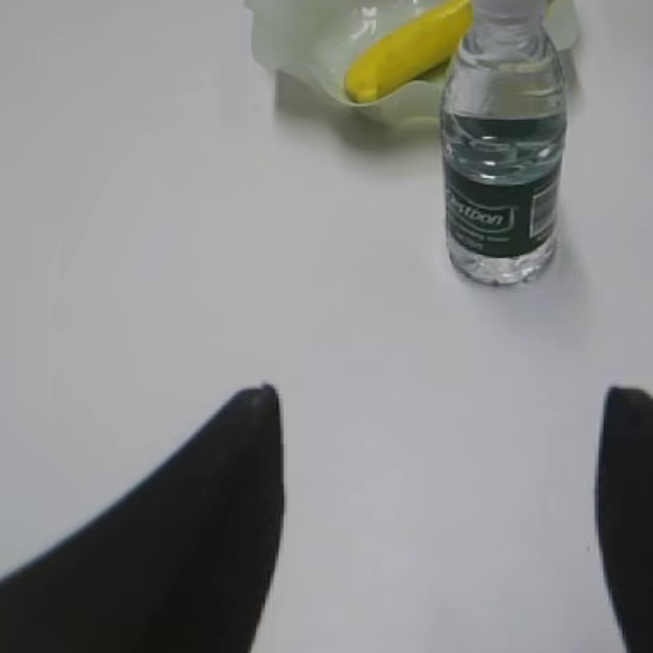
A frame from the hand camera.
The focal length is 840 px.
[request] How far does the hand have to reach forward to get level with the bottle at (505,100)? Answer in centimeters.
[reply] 24.8 centimeters
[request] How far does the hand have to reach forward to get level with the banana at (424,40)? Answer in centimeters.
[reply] 44.2 centimeters
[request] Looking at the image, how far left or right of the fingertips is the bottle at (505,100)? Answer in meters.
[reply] Right by 0.032 meters
